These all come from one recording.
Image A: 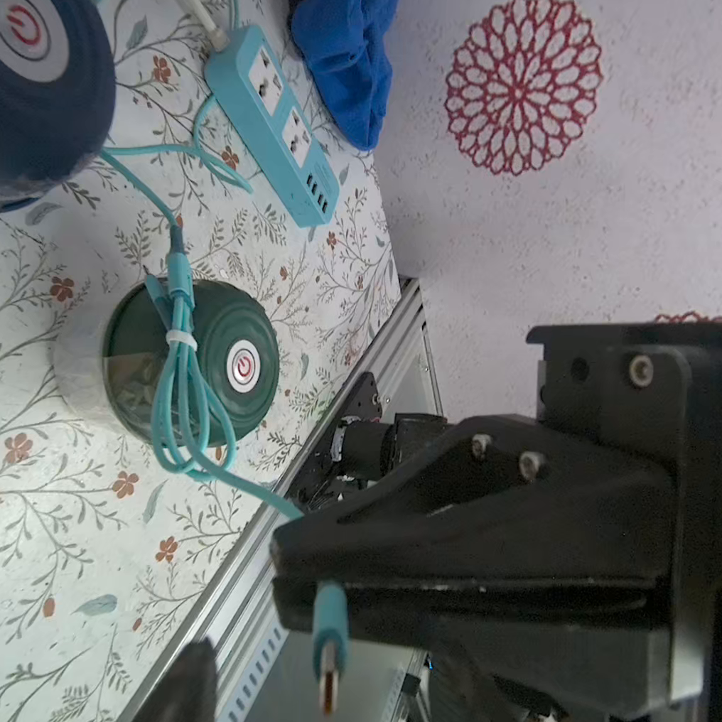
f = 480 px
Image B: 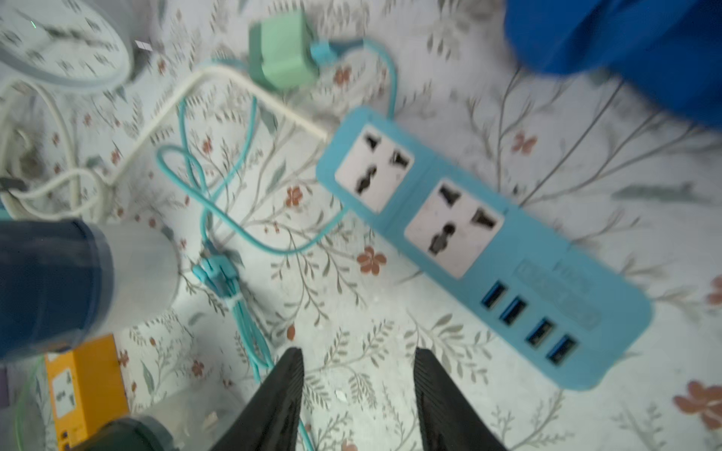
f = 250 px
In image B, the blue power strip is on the right.
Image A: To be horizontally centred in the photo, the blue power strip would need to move right.
